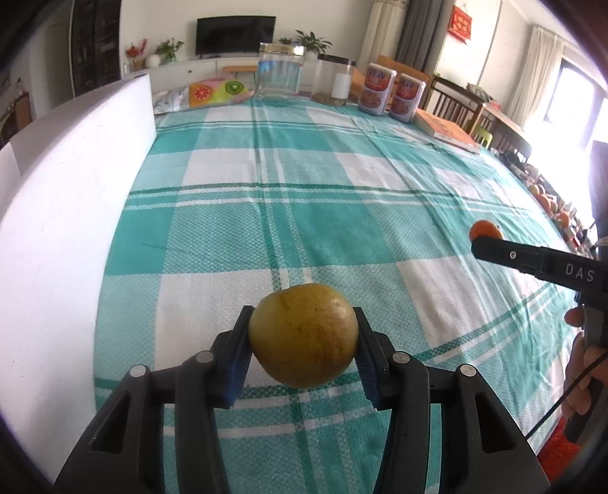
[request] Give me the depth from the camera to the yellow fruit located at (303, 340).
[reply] 8.5cm.
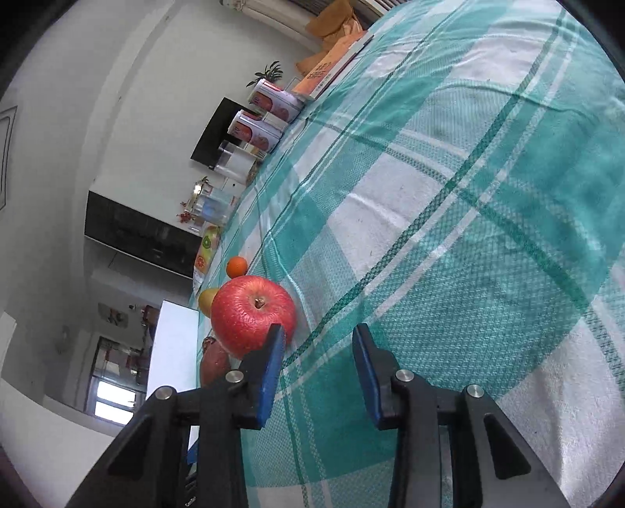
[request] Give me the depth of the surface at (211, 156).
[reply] 250.7cm.
